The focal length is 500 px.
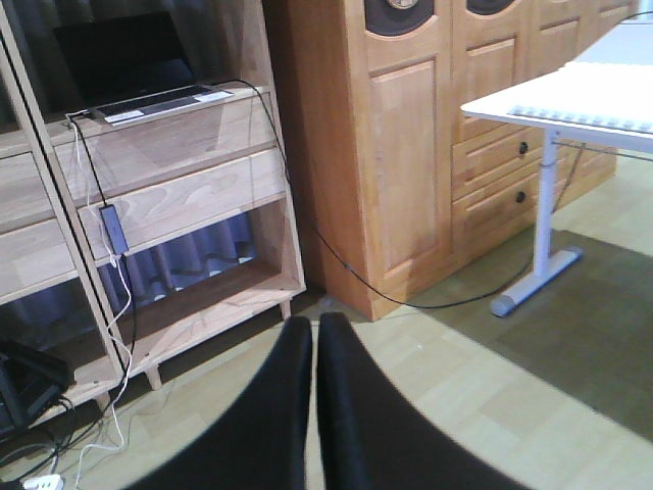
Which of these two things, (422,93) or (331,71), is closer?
(331,71)

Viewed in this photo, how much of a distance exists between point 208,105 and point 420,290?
0.940 metres

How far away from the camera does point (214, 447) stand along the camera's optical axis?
68mm

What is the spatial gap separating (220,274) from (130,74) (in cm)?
74.3

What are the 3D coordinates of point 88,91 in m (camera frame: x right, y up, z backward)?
(-0.565, 0.334, -1.277)

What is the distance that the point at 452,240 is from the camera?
176.8cm

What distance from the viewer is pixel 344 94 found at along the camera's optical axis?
132.4 cm

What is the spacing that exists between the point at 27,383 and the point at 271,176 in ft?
2.671

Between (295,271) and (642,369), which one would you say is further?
(295,271)

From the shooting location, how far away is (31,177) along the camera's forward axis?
1096 millimetres

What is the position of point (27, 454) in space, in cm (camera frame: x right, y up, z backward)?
(-73.8, -59.3, -131.4)

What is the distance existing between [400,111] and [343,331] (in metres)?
1.387

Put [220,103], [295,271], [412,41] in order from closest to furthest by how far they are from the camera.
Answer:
[220,103]
[412,41]
[295,271]

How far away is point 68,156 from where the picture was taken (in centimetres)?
112.5

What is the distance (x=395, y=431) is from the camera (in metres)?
0.072

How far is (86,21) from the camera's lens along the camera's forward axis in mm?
1373

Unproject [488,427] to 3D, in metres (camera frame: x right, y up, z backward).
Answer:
(0.419, -0.487, -1.227)

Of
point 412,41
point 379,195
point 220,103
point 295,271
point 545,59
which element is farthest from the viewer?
point 545,59

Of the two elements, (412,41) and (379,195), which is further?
(379,195)

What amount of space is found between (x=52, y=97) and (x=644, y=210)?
7.183 feet

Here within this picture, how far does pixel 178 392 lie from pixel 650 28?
64.76 inches

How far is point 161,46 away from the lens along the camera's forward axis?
4.511 feet

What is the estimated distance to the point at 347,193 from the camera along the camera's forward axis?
147.9 cm
